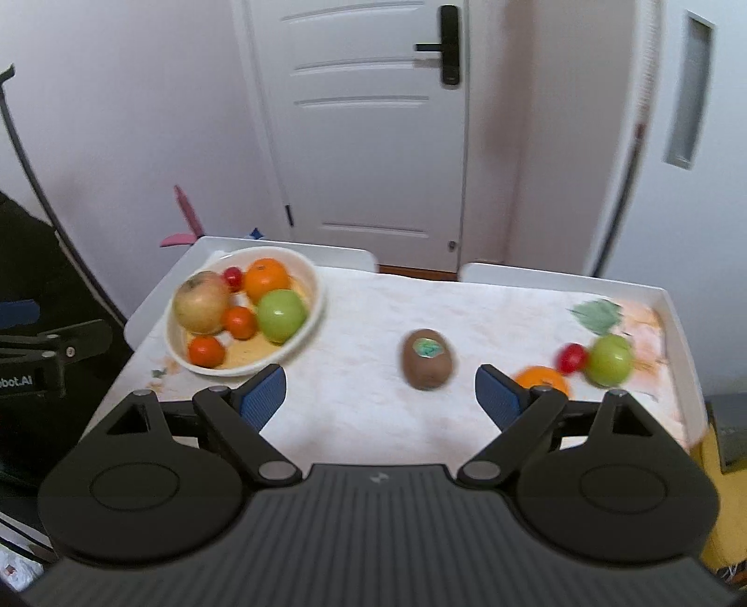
the green apple at (281,310) - width: 5.2cm
lens-to-red cherry tomato at (572,359) distance: 30.0cm
